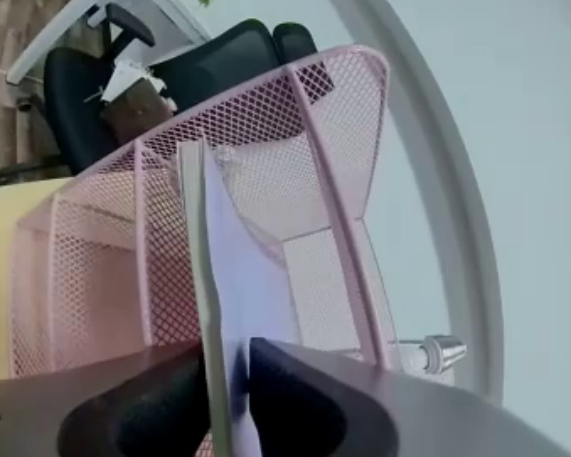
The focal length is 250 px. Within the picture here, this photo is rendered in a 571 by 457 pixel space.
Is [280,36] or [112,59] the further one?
[280,36]

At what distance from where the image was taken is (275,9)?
1.00 meters

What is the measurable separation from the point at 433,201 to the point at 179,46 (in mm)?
1311

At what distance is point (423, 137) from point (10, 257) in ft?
3.94

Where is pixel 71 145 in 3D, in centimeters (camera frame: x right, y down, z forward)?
(-57.2, -22.6, 51.2)

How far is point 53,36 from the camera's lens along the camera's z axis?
53.0 centimetres

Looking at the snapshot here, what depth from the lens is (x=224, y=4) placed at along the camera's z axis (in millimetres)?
1031

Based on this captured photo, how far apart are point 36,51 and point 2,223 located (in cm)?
105.7

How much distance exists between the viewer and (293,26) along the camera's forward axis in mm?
876

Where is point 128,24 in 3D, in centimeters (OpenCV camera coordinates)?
(-45.6, -64.3, 55.0)

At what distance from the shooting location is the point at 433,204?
976 mm

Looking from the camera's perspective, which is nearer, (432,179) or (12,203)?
(12,203)

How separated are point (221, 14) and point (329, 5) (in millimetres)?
546

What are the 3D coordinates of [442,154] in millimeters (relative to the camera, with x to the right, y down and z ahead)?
(634, -283, 953)

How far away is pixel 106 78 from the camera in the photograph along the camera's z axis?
2.148ft

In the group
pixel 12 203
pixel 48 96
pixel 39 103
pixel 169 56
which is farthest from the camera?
pixel 169 56

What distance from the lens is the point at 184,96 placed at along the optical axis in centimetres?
89.0

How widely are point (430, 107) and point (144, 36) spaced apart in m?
1.09

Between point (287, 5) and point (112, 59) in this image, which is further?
point (287, 5)

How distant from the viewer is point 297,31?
887 mm

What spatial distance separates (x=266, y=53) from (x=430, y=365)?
1.12 metres

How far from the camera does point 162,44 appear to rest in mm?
980

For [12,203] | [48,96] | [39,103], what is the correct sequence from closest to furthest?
[12,203] → [48,96] → [39,103]
